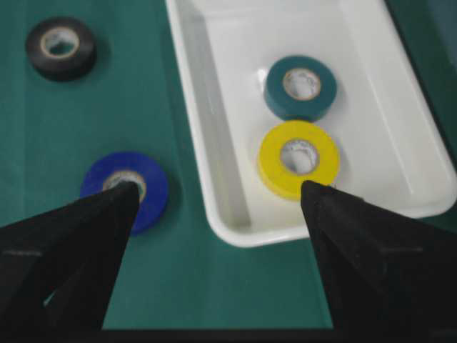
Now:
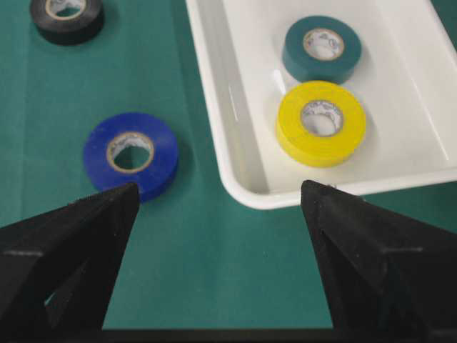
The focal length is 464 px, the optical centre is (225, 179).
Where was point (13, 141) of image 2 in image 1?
[14, 177]
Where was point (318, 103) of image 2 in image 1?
[296, 142]
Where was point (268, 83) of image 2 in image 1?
[250, 120]
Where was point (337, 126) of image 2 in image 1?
[313, 164]
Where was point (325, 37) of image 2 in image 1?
[304, 77]
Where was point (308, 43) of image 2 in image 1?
[288, 83]
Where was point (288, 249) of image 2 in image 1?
[268, 278]
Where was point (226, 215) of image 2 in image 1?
[211, 247]
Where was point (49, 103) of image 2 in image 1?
[47, 140]
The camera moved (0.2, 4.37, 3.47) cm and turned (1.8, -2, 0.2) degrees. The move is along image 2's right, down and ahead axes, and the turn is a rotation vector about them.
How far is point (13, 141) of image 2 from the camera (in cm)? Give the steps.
Same point in image 1: (14, 177)
Lens distortion: small
Without the rotation = (14, 177) rotated by (-1.8, 2, -0.2) degrees = (33, 192)
Parallax in y = 192 - 141 = 51 px
Pixels from centre = 192 - 179 = 13 px
Depth = (focal length × move down - pixels from centre × move ahead) / parallax = (464 × 4.37 - 13 × 3.47) / 51 = (2027.68 - 45.11) / 51 = 1982.57 / 51 = 38.9 cm
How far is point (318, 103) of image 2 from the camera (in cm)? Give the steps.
Same point in image 1: (296, 142)
Lens distortion: small
Without the rotation = (296, 142) rotated by (-1.8, 2, -0.2) degrees = (312, 156)
Parallax in y = 156 - 103 = 53 px
Pixels from centre = 156 - 179 = -23 px
Depth = (focal length × move down - pixels from centre × move ahead) / parallax = (464 × 4.37 - (-23) × 3.47) / 53 = (2027.68 - (-79.81)) / 53 = 2107.49 / 53 = 39.8 cm
